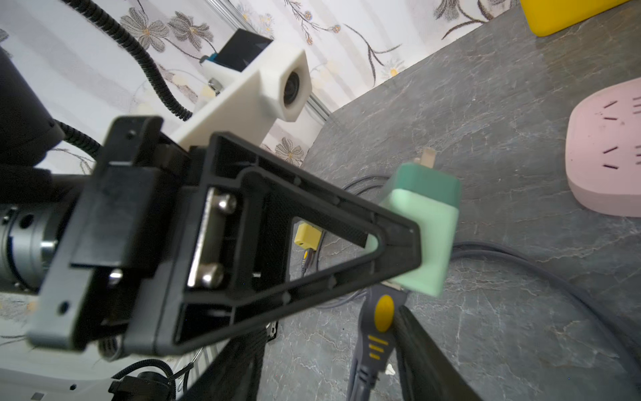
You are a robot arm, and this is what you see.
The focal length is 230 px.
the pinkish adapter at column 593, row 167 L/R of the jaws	Right
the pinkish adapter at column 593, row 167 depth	157 mm
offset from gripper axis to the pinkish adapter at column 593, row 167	185 mm right and 33 mm up
